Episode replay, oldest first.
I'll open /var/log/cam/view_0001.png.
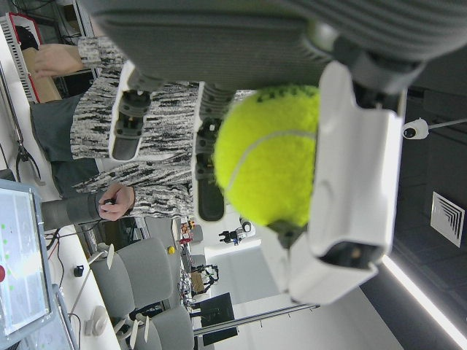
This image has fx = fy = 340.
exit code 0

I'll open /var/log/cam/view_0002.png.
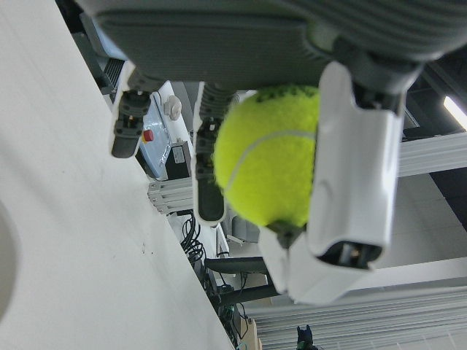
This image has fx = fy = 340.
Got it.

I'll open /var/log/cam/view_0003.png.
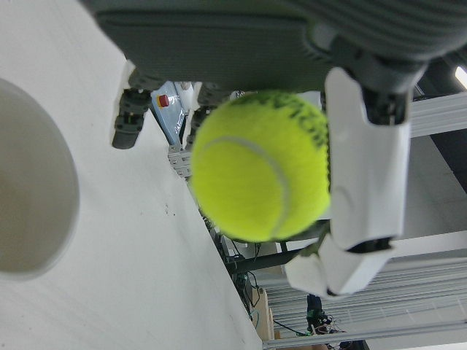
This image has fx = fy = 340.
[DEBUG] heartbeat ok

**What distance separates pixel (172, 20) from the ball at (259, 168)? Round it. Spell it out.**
Five centimetres.

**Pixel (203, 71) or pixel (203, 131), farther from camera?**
Pixel (203, 131).

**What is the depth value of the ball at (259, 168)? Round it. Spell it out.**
Eleven centimetres.

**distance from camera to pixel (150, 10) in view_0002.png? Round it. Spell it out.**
Eight centimetres.

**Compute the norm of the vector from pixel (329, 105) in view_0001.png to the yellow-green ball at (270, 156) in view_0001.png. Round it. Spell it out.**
Three centimetres.

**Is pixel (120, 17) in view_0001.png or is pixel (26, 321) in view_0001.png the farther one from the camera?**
Pixel (26, 321) in view_0001.png.

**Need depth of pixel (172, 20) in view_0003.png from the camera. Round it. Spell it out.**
Eight centimetres.

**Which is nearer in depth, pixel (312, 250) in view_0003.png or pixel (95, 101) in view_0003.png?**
Pixel (312, 250) in view_0003.png.

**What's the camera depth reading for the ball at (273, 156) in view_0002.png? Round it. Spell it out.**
Eleven centimetres.

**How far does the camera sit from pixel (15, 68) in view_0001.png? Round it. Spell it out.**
One hundred seven centimetres.

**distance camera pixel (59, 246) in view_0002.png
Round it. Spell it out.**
Thirty-eight centimetres.

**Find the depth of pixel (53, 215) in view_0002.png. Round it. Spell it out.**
Thirty-eight centimetres.

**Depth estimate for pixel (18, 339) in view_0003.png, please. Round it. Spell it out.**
Twenty-five centimetres.

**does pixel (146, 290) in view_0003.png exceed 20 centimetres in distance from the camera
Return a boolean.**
True

